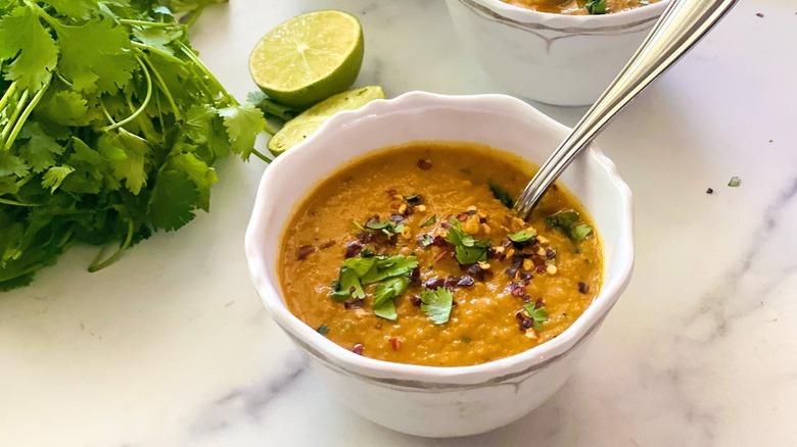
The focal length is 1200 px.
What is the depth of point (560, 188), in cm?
45.7
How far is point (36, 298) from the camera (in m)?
0.50
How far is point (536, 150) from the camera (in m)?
0.46
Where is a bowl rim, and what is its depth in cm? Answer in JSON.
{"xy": [413, 369], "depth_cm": 37.5}
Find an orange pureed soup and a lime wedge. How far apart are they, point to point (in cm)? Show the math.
Orange pureed soup: at (438, 258), depth: about 43.5 cm
Lime wedge: at (320, 116), depth: about 54.2 cm
Offset across the image: about 7.9 cm
Depth offset = 54.2 - 43.5 = 10.7 cm
Distance = sqrt(offset across the image^2 + depth offset^2) = sqrt(7.9^2 + 10.7^2) = 13.3 cm
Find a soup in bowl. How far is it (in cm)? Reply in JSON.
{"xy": [438, 266], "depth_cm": 43.3}
